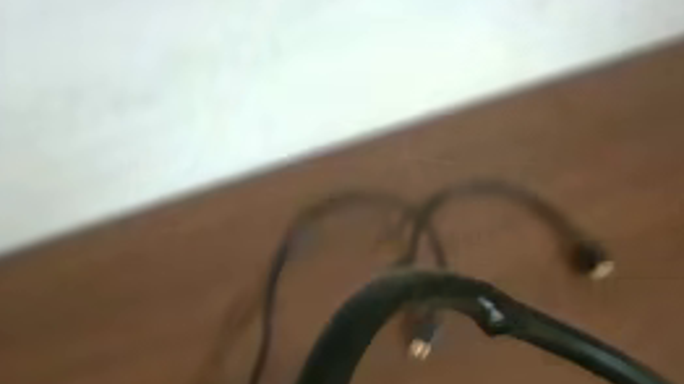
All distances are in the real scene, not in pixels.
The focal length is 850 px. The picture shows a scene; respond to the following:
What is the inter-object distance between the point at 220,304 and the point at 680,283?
13.12 inches

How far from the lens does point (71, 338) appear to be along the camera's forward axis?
57.5 centimetres

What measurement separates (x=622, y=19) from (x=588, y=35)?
1.10 inches

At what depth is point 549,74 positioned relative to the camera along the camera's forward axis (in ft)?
2.373

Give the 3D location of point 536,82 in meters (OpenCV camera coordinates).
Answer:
(0.158, -0.087, 0.723)

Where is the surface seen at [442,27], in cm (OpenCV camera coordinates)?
(6.8, -11.2, 61.1)

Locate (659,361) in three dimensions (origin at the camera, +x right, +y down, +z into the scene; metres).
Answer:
(0.219, 0.119, 0.592)

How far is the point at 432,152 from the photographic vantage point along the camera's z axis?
0.679 m

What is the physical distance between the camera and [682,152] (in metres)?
0.693

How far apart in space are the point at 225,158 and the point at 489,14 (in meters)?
0.213

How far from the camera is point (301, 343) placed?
583 mm

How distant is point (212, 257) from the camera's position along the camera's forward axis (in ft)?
2.025

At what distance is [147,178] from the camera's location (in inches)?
24.07

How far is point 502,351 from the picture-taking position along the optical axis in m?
0.589

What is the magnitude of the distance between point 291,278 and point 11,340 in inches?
7.94

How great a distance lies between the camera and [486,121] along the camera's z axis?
0.699 m
